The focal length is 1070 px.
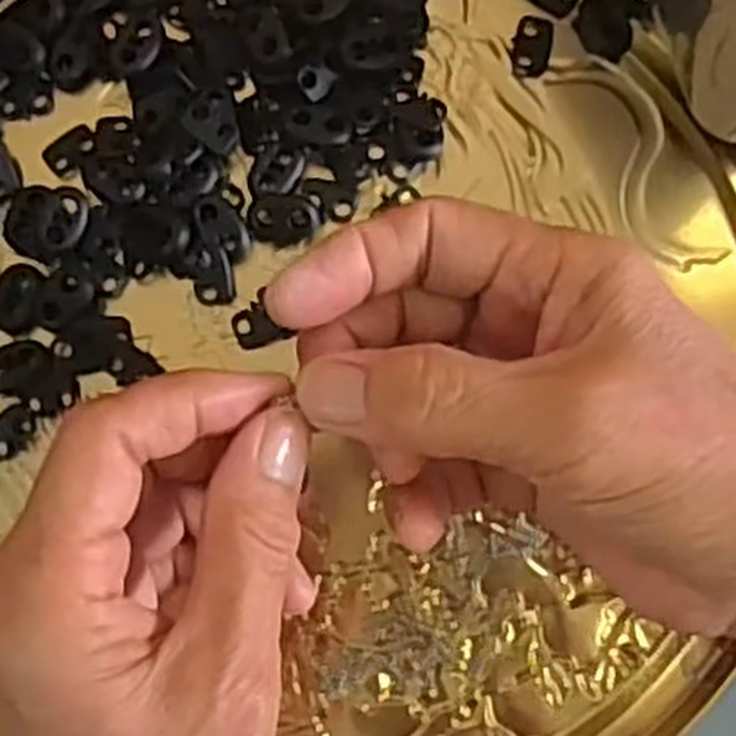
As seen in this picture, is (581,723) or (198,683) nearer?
(198,683)

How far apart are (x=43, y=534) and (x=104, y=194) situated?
0.16 meters

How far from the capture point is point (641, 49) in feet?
1.13

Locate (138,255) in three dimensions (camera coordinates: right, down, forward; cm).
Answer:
(-7.3, -3.5, 33.7)

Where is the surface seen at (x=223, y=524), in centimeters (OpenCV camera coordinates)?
(-3.2, 3.4, 23.0)

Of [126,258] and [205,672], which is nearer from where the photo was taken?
[205,672]

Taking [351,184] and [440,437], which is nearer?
[440,437]

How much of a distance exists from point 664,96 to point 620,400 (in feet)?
0.52

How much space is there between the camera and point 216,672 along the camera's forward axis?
221mm

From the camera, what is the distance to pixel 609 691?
316mm

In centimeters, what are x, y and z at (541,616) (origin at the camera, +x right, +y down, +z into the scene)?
(5.2, 7.5, 32.0)

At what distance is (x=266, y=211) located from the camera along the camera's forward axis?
1.109 ft

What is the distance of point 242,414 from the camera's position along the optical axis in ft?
0.79

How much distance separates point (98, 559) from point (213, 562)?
2.5 cm

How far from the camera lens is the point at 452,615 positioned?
12.60 inches

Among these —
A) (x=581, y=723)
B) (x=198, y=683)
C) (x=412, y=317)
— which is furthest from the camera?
(x=581, y=723)

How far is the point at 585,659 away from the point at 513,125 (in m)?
0.17

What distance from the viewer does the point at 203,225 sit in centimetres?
33.4

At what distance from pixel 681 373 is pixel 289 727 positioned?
164 millimetres

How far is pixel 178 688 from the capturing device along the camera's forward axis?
21.9cm

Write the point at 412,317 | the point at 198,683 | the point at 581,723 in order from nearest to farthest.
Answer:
1. the point at 198,683
2. the point at 412,317
3. the point at 581,723

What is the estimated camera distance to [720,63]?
1.089 ft

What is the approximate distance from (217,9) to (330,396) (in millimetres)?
166
